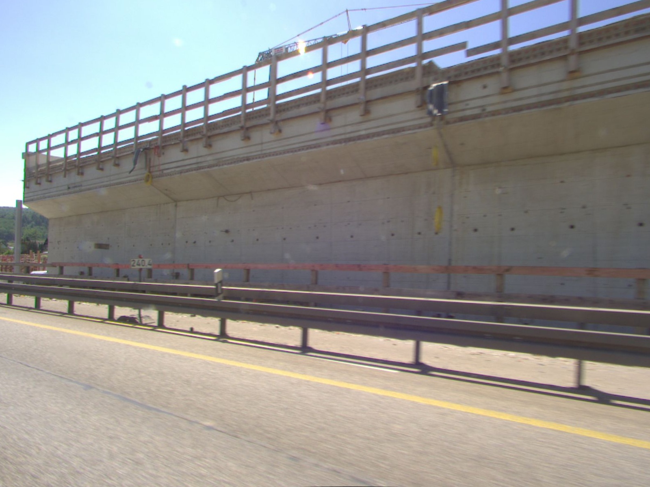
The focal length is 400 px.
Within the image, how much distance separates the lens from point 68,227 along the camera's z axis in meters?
19.8

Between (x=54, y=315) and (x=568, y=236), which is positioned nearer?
(x=568, y=236)

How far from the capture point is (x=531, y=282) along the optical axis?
8.02 meters

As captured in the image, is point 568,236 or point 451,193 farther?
point 451,193

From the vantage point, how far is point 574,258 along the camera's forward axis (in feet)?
25.0

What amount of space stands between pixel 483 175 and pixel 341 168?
3533 mm

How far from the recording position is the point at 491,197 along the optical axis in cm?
857

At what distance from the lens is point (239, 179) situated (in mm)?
12261

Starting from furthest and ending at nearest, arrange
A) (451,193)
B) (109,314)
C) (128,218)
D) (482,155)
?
(128,218)
(109,314)
(451,193)
(482,155)

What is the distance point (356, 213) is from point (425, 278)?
251 cm

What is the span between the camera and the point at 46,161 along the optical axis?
20.3 meters

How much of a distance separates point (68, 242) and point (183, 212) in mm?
8730

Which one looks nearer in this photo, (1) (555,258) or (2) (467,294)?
(2) (467,294)

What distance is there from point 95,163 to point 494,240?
15135mm

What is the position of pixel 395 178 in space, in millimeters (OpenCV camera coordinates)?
(1768, -1554, 9917)

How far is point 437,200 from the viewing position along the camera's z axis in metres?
9.25

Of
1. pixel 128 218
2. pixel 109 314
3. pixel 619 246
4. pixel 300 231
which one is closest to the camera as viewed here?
pixel 619 246

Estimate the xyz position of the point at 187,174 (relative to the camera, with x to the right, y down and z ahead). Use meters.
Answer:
(-4.31, -2.09, 12.90)

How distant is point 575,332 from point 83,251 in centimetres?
1965

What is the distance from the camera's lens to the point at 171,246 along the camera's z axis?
15.1 metres

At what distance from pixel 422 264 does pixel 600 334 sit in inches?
159

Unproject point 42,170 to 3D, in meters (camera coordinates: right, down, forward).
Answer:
(-12.85, -3.20, 19.11)

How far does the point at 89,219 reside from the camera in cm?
1870
